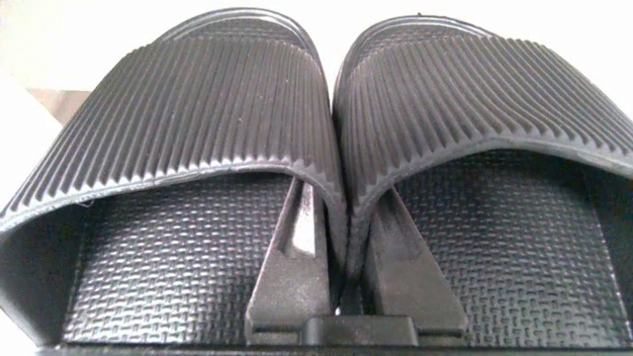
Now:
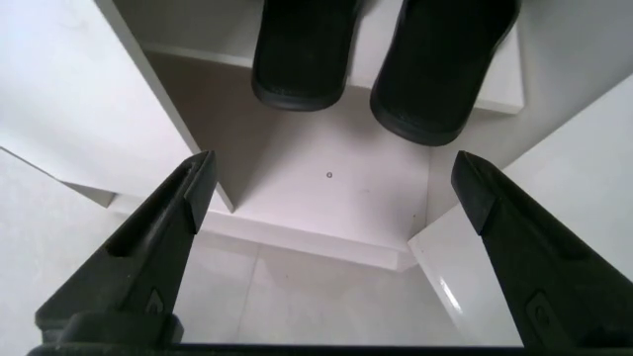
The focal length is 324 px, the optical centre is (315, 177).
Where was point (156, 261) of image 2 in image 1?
on the gripper
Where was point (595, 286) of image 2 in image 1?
on the gripper
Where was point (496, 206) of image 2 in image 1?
on the gripper
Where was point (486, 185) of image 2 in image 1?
on the gripper
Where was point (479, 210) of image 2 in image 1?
on the gripper
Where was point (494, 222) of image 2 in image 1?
on the gripper
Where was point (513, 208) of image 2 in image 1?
on the gripper
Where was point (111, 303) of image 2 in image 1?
on the gripper
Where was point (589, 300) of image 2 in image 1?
on the gripper
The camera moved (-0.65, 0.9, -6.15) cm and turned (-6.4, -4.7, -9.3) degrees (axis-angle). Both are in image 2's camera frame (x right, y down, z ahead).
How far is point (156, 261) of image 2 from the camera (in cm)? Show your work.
Match in image 1: it moves with the camera, so can't triangulate
Estimated depth ≈ 7.8 cm
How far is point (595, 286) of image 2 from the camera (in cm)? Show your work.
Match in image 1: it moves with the camera, so can't triangulate
Estimated depth ≈ 6.9 cm
